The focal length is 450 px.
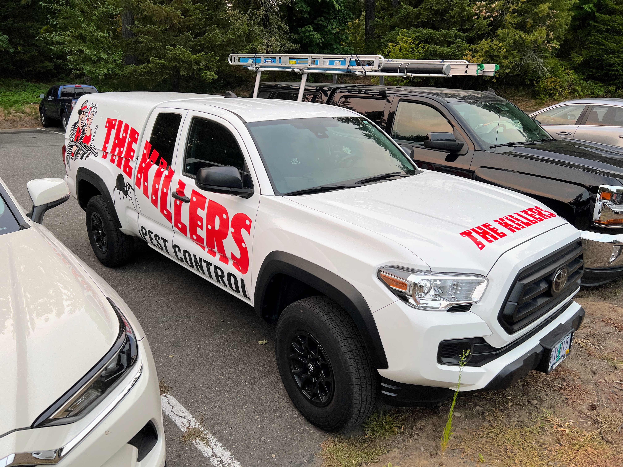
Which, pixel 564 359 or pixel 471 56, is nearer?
pixel 564 359

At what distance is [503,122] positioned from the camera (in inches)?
206

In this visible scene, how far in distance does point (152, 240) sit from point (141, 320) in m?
0.71

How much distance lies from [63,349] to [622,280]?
5.13m

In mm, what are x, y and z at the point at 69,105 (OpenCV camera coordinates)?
(-9346, -4961, 17312)

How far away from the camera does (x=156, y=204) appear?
387 centimetres

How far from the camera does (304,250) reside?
258cm

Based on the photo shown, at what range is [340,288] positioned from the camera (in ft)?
7.77

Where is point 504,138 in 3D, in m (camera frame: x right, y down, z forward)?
(2.16, -1.06, 5.02)

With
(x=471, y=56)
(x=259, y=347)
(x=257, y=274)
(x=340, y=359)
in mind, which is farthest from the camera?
(x=471, y=56)

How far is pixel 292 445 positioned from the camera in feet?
8.46

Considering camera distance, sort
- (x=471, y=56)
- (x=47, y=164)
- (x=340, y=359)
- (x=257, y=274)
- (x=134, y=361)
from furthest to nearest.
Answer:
(x=471, y=56)
(x=47, y=164)
(x=257, y=274)
(x=340, y=359)
(x=134, y=361)

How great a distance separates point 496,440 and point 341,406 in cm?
96

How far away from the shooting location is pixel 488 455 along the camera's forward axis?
8.14 feet

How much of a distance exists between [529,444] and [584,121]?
23.7 ft

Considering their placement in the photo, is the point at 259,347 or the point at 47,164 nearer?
the point at 259,347

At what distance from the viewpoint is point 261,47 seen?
2036 cm

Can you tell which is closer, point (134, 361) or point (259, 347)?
point (134, 361)

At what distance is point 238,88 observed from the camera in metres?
25.5

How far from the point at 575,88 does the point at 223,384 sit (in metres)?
22.0

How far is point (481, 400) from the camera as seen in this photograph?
2.92 metres

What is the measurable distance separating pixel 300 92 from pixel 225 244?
344cm

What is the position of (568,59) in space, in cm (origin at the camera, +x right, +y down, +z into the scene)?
(1237, -835, 2153)
